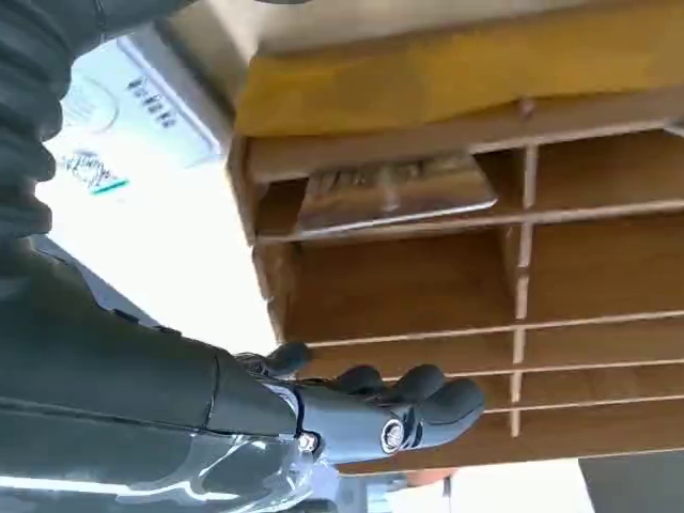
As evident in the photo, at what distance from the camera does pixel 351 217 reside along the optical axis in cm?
13.0

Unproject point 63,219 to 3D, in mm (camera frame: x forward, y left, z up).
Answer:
(243, 143, 19)

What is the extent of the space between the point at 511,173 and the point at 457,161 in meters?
0.039

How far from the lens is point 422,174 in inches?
5.67

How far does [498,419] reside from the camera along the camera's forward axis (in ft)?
0.771

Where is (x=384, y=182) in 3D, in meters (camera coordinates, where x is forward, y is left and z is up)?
(0.145, -0.013, 0.023)

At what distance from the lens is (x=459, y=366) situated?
0.204 m

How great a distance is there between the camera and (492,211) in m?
0.164

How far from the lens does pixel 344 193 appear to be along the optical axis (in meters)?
0.144

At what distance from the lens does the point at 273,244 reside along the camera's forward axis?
192mm

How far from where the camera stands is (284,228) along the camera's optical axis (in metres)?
0.176
